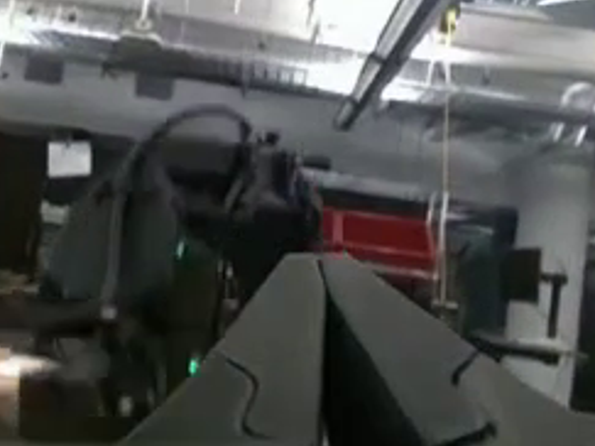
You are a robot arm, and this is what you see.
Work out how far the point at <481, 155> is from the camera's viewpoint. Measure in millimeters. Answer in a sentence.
From the viewpoint of this photo, the point at <481, 155> is 5642 millimeters away.

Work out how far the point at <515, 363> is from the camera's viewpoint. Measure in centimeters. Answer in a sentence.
The point at <515, 363> sits 434.6 centimeters from the camera.

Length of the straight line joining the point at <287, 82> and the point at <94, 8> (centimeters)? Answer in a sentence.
Measured point to point, the point at <287, 82> and the point at <94, 8> are 145.7 centimeters apart.

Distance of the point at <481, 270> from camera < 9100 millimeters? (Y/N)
Y

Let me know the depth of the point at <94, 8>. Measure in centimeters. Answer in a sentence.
The distance between the lens and the point at <94, 8> is 505.7 centimeters.

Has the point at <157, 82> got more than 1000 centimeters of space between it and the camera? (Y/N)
N

